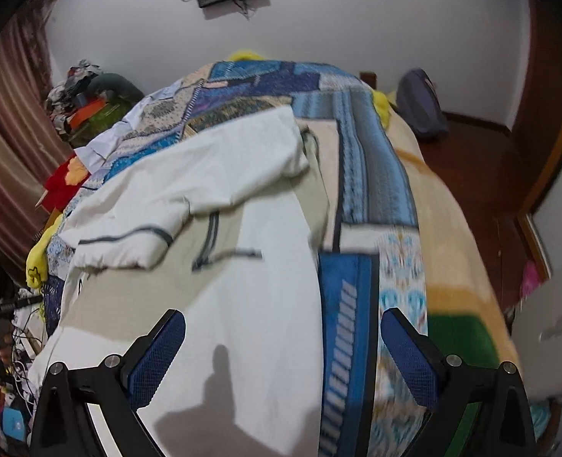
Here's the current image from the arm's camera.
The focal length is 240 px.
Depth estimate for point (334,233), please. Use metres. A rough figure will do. 0.22 metres
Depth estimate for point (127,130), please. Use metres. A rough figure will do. 0.70 metres
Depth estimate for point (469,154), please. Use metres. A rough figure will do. 1.10 metres
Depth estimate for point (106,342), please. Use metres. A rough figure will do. 0.14 metres
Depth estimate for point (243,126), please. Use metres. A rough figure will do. 0.31 metres
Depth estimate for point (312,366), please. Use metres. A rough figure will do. 0.13 metres
